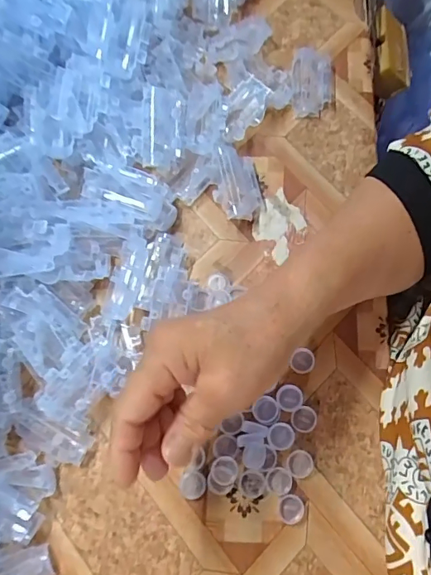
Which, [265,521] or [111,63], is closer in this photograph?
[265,521]

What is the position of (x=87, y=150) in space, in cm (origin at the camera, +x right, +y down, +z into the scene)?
(-10.9, -11.9, 42.7)

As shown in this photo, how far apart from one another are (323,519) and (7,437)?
0.258 m

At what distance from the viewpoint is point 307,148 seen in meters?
0.426

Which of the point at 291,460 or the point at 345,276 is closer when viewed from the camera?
the point at 345,276

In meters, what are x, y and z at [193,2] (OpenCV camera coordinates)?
(-0.018, -0.286, 0.485)

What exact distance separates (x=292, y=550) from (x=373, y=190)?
27.6cm

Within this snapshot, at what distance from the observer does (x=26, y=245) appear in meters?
0.396

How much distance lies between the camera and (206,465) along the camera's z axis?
0.355m

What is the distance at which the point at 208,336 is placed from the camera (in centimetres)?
25.8

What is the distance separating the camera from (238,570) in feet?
1.077

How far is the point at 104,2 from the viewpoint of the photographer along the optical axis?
0.435 meters

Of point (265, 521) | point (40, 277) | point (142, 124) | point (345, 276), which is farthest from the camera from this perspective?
point (142, 124)

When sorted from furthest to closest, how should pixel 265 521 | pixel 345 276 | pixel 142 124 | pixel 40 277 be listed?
pixel 142 124 → pixel 40 277 → pixel 265 521 → pixel 345 276

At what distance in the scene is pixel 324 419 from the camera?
1.153 feet

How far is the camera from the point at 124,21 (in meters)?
0.441

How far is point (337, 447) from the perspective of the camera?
0.344 meters

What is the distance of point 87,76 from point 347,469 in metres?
0.401

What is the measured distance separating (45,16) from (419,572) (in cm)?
52.8

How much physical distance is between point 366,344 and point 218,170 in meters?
0.196

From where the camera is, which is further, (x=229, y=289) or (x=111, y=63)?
(x=111, y=63)

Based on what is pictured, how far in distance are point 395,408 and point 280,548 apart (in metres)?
0.135

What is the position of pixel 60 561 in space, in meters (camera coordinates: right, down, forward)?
(-0.114, 0.206, 0.352)
